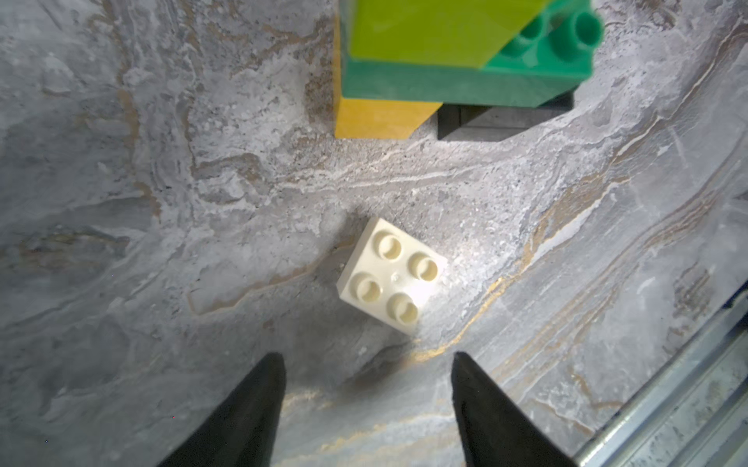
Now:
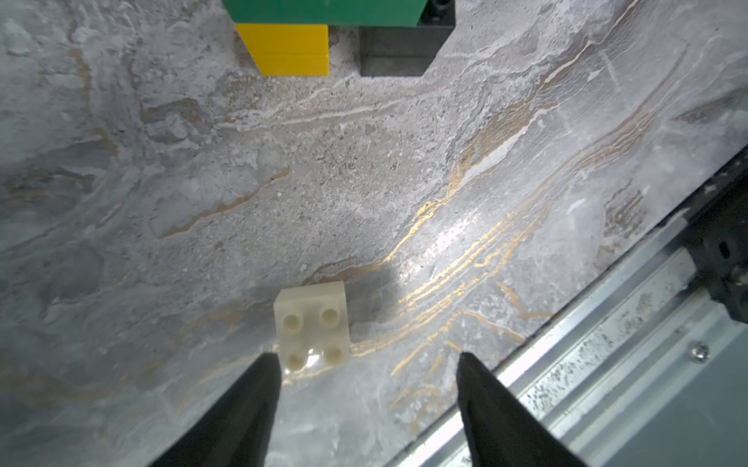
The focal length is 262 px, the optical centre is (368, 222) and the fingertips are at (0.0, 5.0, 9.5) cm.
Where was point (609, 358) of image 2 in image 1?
[679, 454]
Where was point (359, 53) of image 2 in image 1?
[438, 116]
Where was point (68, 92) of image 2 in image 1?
[110, 139]
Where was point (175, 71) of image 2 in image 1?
[236, 122]
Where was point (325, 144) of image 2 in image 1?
[395, 210]
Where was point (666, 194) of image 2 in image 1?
[731, 274]
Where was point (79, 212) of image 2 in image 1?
[105, 281]
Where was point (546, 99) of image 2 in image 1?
[619, 172]
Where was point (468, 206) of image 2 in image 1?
[541, 283]
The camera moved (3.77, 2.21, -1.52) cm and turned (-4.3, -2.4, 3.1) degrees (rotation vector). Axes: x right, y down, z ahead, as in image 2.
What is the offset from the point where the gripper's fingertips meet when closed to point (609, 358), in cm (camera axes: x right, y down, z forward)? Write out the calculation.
Match in image 1: (679, 454)
Lens distortion: small
With the camera's turn undone = (679, 454) rotated by (4.3, 2.4, -3.1) degrees = (698, 415)
Parallax in x = 698 - 609 = 89 px
Pixels from centre = 698 - 368 = 330 px
Depth = (focal length * move right - pixels from centre * move ahead) / parallax = (262 * 3.77 - 330 * (-1.52)) / 89 = (987.74 - (-501.6)) / 89 = 1489.34 / 89 = 16.7 cm
Right of the camera ≈ 15.4 cm
Down from the camera ≈ 8.2 cm
From the fingertips = (right, down, depth) - fingertips = (15.4, 8.2, 16.7) - (0.0, 5.0, 9.5) = (15.4, 3.2, 7.2) cm
Would the fingertips close on that exact spot? no
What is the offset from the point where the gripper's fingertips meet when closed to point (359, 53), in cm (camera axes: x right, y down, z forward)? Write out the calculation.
Match in image 1: (438, 116)
Lens distortion: small
With the camera's turn undone = (438, 116) rotated by (4.3, 2.4, -3.1) degrees = (446, 87)
Parallax in x = 446 - 359 = 87 px
Pixels from centre = 446 - 368 = 78 px
Depth = (focal length * move right - pixels from centre * move ahead) / parallax = (262 * 3.77 - 78 * (-1.52)) / 87 = (987.74 - (-118.56)) / 87 = 1106.3 / 87 = 12.7 cm
Right of the camera ≈ -0.4 cm
Down from the camera ≈ -7.6 cm
From the fingertips = (right, down, depth) - fingertips = (-0.4, -7.6, 12.7) - (0.0, 5.0, 9.5) = (-0.4, -12.6, 3.2) cm
Would the fingertips close on that exact spot? no
